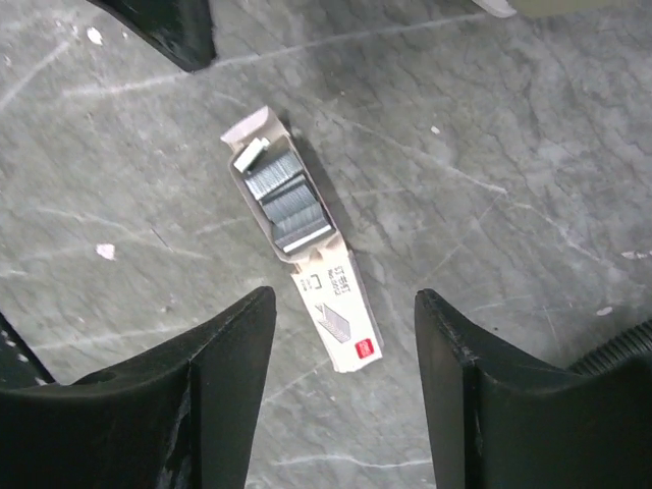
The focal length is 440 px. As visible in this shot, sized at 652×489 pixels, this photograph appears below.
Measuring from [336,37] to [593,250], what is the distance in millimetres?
166

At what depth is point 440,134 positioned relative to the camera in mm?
213

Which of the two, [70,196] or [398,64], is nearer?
[398,64]

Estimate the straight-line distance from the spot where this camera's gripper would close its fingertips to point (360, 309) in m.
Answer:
0.067

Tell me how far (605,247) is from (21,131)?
30.4 cm

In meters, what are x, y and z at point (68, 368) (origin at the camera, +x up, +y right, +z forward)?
(-0.070, -0.145, 0.260)

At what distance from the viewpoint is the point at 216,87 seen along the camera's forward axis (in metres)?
0.221

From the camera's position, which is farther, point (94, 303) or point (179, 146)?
point (94, 303)

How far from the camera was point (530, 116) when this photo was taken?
20.6 cm

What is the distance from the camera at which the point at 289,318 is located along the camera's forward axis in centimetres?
24.0

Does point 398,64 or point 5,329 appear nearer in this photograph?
point 398,64

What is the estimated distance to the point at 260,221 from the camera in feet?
0.725

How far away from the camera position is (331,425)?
0.249 m

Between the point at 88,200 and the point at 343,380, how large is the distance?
166 mm

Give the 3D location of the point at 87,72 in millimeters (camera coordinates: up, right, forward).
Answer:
(85, -118, 227)

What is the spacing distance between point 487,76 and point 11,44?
23.4cm

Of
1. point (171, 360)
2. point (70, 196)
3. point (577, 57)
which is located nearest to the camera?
point (171, 360)

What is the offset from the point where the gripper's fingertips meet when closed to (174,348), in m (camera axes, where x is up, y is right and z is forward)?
(-0.004, -0.038, -0.053)

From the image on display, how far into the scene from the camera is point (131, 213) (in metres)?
0.238

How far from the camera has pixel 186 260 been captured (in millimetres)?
240

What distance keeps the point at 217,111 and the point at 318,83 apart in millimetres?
52

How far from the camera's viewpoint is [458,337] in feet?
0.307

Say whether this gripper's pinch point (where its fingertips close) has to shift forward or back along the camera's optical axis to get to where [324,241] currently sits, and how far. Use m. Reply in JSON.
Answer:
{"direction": "forward", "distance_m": 0.074}

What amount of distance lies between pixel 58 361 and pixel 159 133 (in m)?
0.142

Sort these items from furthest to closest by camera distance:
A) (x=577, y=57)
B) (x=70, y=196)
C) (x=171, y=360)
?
1. (x=70, y=196)
2. (x=577, y=57)
3. (x=171, y=360)

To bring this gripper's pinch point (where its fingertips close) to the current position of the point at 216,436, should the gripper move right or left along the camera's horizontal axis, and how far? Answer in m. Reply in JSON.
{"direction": "left", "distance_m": 0.029}

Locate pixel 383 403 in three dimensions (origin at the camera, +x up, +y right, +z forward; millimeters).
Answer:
(-88, 32, 243)
